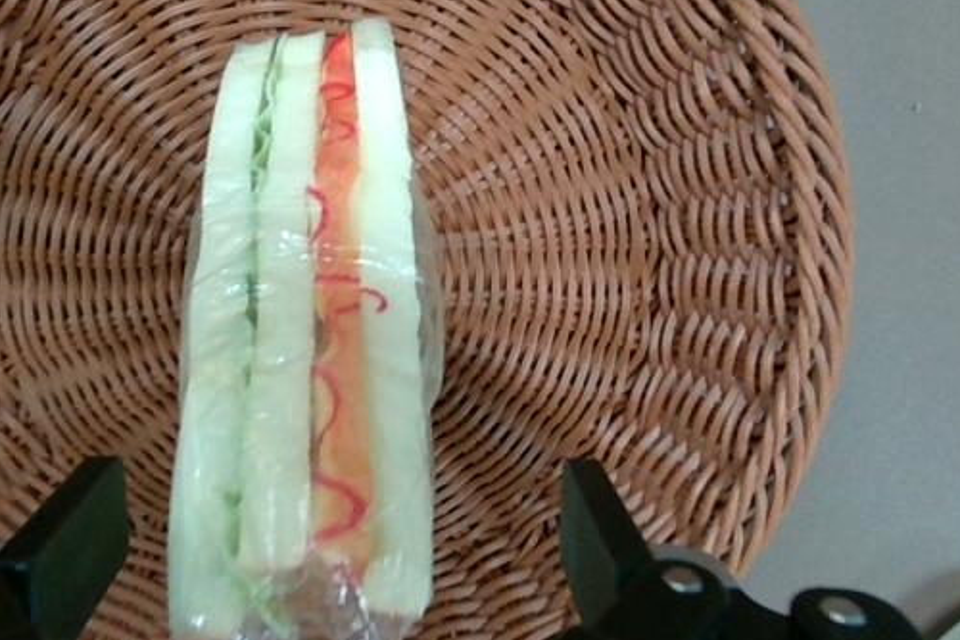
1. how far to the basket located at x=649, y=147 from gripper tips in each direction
0.089 m right, then 0.067 m up, then 0.079 m forward.
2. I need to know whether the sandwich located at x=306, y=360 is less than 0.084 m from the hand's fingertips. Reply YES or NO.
YES.
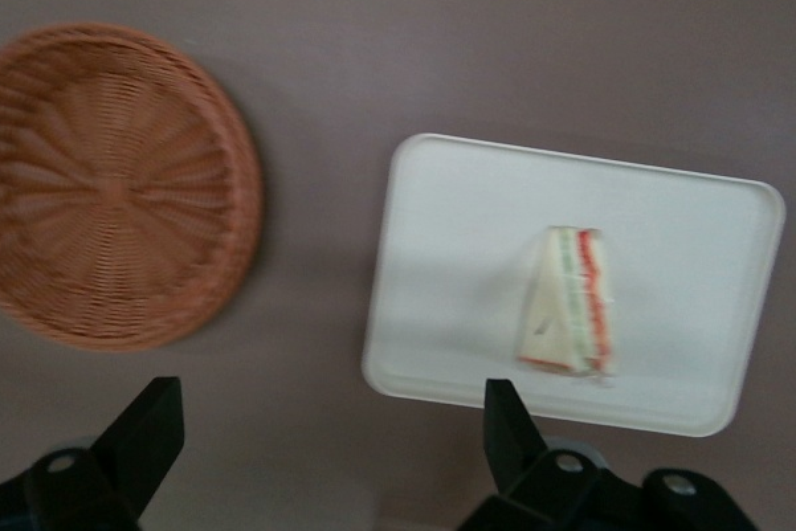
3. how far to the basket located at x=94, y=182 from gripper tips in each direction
0.258 m left, then 0.033 m up, then 0.343 m forward.
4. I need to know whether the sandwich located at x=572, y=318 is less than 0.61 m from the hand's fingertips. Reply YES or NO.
YES.
